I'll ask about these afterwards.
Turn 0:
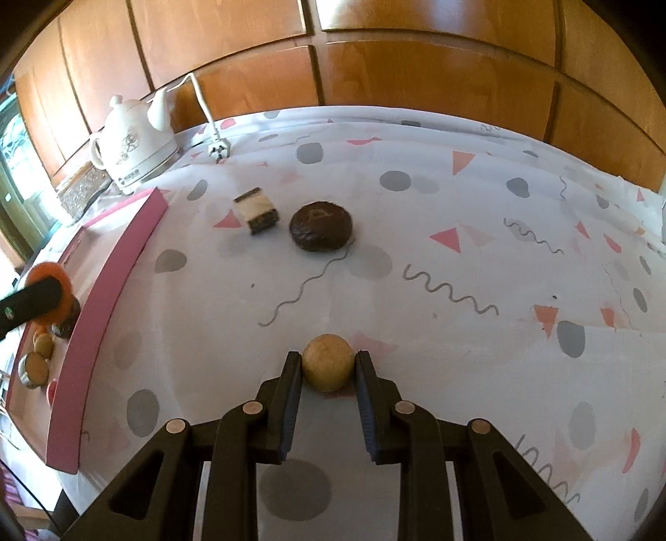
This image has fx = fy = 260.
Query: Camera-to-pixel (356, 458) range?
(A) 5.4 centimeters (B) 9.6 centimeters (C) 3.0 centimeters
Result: (B)
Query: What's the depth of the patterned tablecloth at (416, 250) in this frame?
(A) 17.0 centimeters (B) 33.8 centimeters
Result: (A)
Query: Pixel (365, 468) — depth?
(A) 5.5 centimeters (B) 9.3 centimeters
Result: (B)
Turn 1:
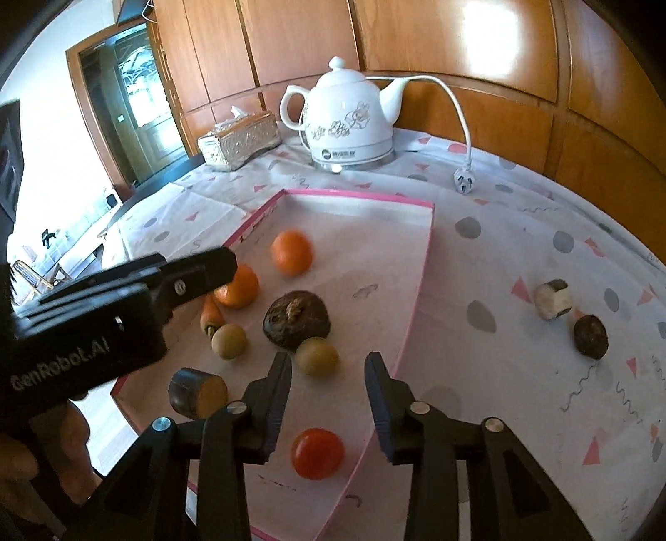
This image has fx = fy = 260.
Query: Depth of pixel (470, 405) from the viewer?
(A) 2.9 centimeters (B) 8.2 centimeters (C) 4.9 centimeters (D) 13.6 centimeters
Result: (D)
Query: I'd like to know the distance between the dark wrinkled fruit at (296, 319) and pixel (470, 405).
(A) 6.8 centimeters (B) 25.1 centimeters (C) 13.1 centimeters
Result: (C)
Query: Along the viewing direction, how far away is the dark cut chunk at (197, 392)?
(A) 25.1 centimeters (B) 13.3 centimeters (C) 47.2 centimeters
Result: (B)
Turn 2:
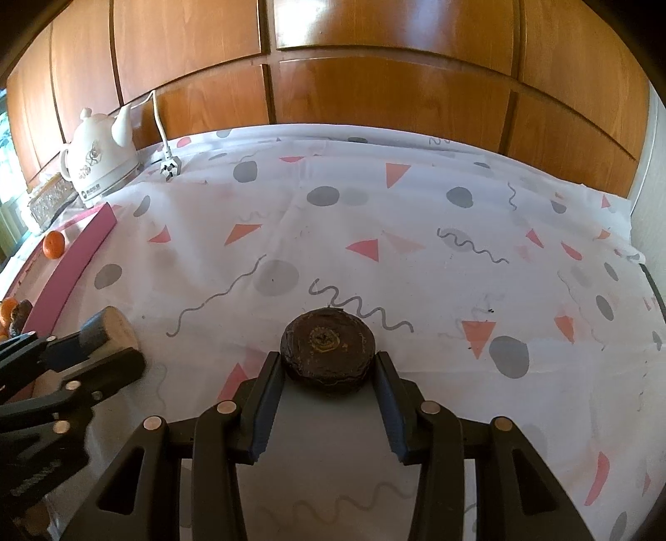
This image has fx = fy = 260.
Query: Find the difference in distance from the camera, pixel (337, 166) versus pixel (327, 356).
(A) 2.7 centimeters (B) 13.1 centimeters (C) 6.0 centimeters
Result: (B)
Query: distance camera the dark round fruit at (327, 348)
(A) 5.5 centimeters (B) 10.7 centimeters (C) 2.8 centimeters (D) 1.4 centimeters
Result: (B)
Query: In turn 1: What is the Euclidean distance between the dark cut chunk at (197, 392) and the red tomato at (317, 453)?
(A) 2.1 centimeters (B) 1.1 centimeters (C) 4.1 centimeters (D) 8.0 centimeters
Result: (D)
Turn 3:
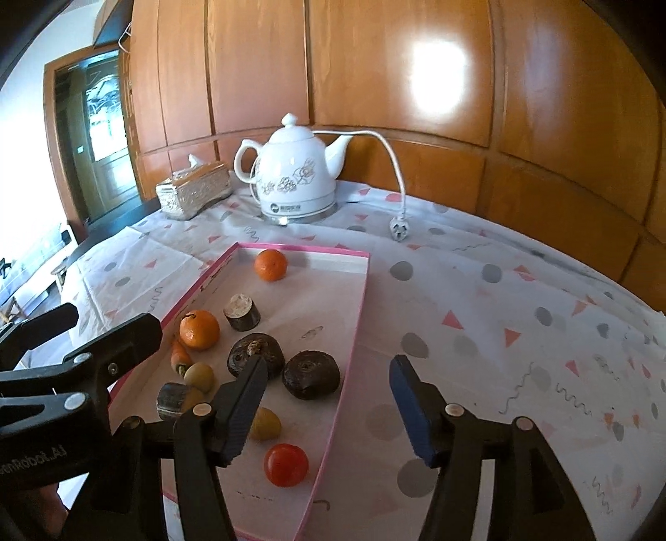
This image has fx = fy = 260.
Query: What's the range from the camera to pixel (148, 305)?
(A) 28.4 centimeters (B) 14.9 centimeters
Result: (A)
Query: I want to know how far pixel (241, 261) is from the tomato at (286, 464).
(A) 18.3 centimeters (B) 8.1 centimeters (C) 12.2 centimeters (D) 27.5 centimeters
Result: (D)
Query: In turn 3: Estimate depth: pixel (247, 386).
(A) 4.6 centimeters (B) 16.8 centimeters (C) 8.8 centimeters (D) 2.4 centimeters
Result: (C)
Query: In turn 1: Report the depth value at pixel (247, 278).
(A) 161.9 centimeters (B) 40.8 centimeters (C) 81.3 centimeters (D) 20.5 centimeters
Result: (D)
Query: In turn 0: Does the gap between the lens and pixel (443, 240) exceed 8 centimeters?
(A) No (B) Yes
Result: (B)
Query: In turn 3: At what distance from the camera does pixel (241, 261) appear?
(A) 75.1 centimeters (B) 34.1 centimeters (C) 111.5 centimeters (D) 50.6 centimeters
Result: (B)
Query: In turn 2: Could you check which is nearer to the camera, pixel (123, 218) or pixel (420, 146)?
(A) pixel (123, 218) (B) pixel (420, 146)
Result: (A)
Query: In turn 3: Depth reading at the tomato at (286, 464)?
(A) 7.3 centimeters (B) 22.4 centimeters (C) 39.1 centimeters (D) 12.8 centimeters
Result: (D)
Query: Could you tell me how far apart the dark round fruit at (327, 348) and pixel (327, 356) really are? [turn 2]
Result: 0.4 centimeters.
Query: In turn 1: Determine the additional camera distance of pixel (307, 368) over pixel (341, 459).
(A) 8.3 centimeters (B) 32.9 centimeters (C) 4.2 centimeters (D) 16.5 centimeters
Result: (C)
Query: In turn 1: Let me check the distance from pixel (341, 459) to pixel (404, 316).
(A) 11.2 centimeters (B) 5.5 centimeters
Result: (A)
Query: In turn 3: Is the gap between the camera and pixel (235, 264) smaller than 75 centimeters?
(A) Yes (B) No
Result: (A)
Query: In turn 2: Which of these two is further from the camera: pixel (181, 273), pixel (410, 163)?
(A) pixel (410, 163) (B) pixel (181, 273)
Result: (A)
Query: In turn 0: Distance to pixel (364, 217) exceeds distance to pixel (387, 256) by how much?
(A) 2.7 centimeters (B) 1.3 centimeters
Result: (A)
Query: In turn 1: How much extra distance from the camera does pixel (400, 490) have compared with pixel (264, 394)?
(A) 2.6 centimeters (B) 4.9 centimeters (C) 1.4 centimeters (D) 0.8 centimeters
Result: (A)
